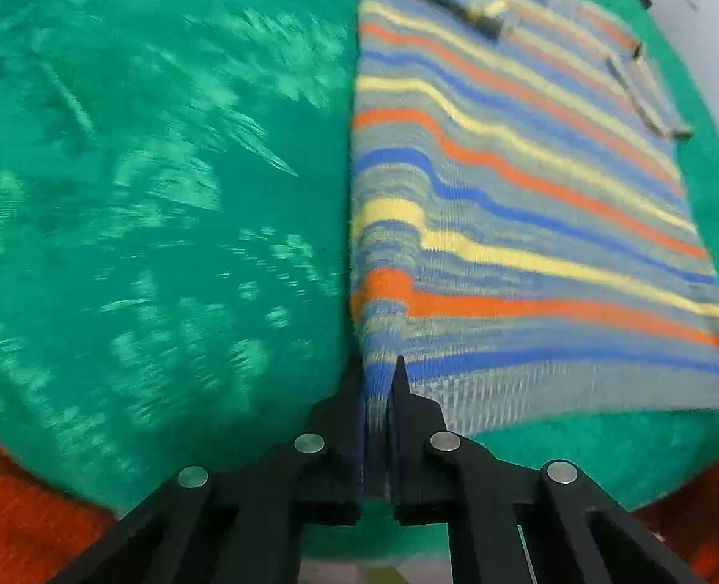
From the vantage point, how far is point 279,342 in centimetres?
13.4

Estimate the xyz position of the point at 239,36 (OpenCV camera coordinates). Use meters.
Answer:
(-0.065, -0.134, 0.159)

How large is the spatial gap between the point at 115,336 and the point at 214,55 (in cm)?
14.0

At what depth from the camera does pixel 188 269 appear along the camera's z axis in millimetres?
128

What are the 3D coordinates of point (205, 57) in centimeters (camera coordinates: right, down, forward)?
(-7.8, -11.5, 15.0)

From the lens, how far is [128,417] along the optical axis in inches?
4.29

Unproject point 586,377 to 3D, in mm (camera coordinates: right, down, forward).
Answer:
(124, 49, 177)

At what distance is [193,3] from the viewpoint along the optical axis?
0.510 feet

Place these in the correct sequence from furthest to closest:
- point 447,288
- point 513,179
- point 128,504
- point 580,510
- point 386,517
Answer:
point 513,179 > point 447,288 > point 386,517 > point 128,504 > point 580,510

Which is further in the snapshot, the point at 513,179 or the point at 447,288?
the point at 513,179

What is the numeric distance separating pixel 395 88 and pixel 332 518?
193mm

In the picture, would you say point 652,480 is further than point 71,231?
Yes

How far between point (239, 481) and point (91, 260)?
10.2 centimetres

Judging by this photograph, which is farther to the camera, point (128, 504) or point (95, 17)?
point (95, 17)

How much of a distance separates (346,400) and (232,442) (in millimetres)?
52

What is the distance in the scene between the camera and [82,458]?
9.8 centimetres

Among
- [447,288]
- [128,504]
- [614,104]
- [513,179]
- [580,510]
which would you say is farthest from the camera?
[614,104]

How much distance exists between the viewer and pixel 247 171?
0.475 feet

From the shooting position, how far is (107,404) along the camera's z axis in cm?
10.7

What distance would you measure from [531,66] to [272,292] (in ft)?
0.891

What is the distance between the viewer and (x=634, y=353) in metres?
0.194

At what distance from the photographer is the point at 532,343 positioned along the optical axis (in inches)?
6.74

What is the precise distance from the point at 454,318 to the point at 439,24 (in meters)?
0.212
